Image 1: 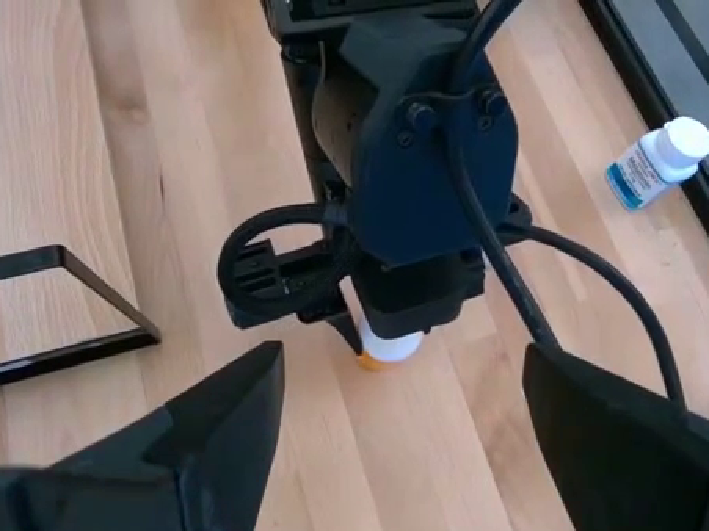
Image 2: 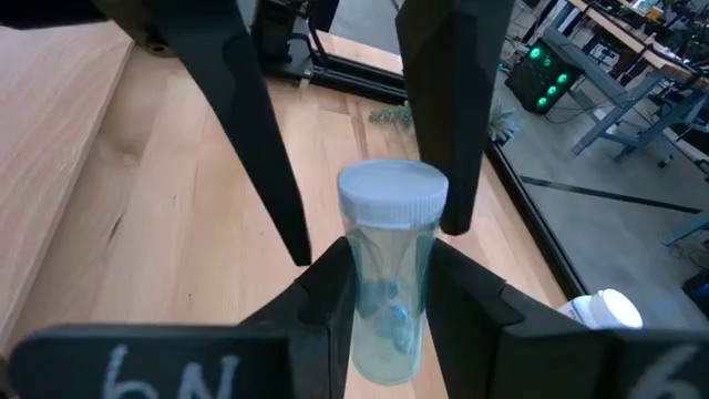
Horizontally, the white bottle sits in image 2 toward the right.
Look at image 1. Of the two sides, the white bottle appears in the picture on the right.
